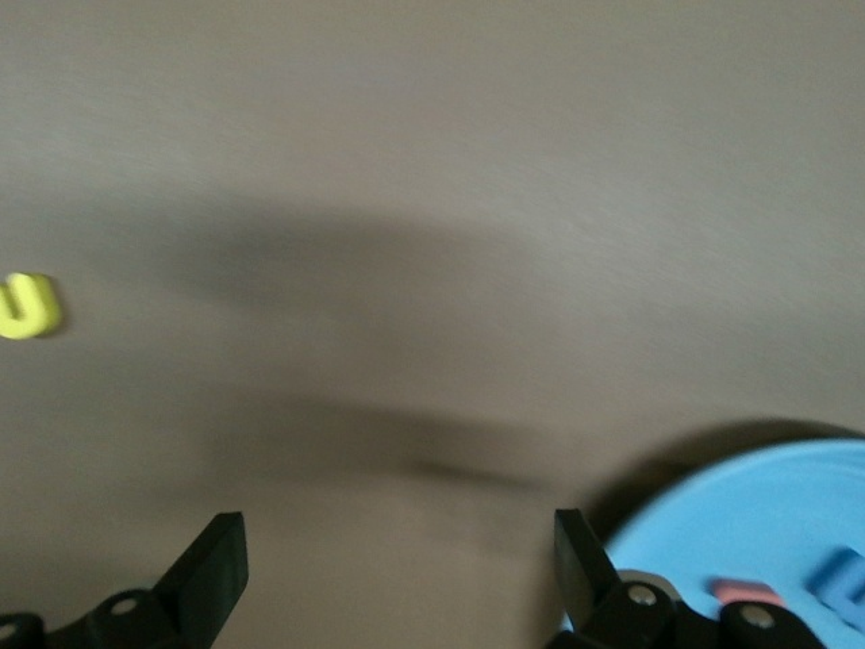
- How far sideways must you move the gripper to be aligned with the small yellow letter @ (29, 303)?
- It's 150 millimetres left.
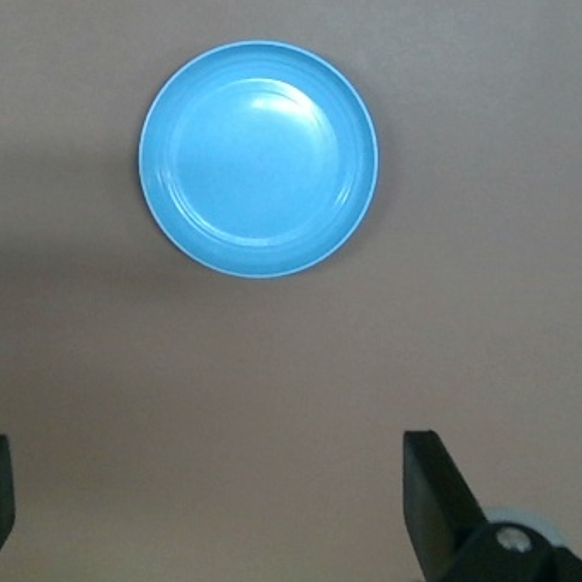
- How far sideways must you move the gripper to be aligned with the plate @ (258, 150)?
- It's 19 millimetres right.
